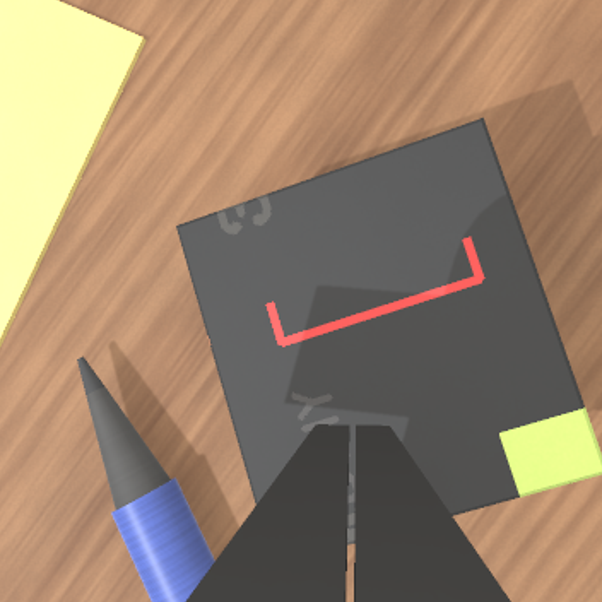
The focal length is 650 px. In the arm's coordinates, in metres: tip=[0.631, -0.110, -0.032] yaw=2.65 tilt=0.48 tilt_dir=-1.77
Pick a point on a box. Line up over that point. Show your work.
Box: pixel (394, 324)
Going straight down, the gripper lands at: (368, 413)
Gap right in the image ≈ 0.005 m
Gap up in the image ≈ 0.018 m
Image right, in the arm's axes = (cos(yaw), sin(yaw)) = (cos(2.65), sin(2.65)) = (-0.882, 0.472)
Image up, in the arm's axes = (-sin(yaw), cos(yaw)) = (-0.472, -0.882)
Move = gap right × image right + gap up × image up = 0.005 × (-0.882, 0.472) + 0.018 × (-0.472, -0.882) = (-0.013, -0.014) m
New position = tip + move = (0.631, -0.110) + (-0.013, -0.014) = (0.618, -0.124) m
Distance to move = √((-0.013)² + (-0.014)²) = 0.019 m
Lined up to begin with (within 0.02 m)? 0.019 < 0.02, so yes
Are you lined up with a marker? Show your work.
Marker: pixel (147, 507)
Going straight down, the gripper lands at: (368, 413)
Gap right in the image ≈ -0.061 m
Gap up in the image ≈ -0.030 m
Image right, in the arm's axes = (cos(yaw), sin(yaw)) = (cos(2.65), sin(2.65)) = (-0.882, 0.472)
Image up, in the arm's axes = (-sin(yaw), cos(yaw)) = (-0.472, -0.882)
Move = gap right × image right + gap up × image up = -0.061 × (-0.882, 0.472) + (-0.030) × (-0.472, -0.882) = (0.068, -0.002) m
New position = tip + move = (0.631, -0.110) + (0.068, -0.002) = (0.699, -0.112) m
Distance to move = √(0.068² + (-0.002)²) = 0.068 m
Lined up (within 0.02 m)? 0.068 ≥ 0.02, so no
